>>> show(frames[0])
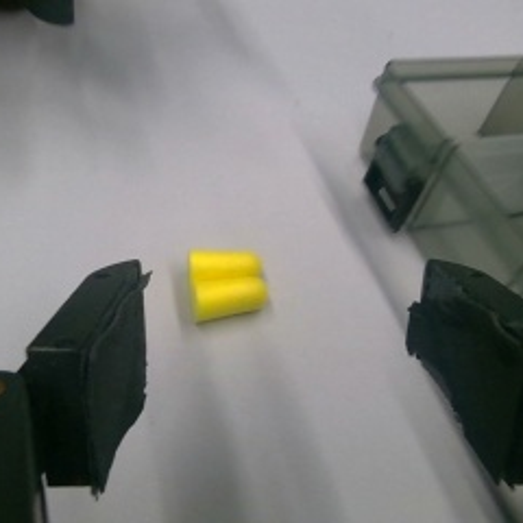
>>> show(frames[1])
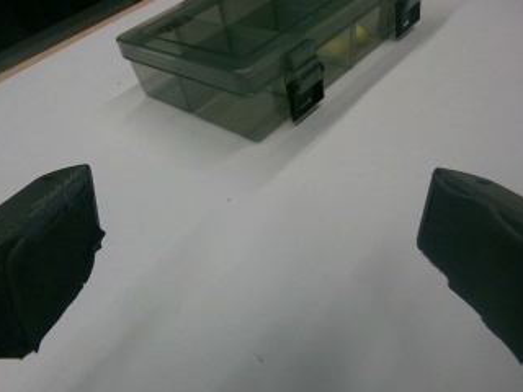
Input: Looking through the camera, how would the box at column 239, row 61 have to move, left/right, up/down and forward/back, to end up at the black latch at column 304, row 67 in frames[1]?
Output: 36 mm right, then 0 mm down, then 9 mm forward.
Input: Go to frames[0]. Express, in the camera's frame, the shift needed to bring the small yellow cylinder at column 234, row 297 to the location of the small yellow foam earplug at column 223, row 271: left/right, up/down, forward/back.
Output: 4 mm left, then 8 mm up, then 5 mm forward.
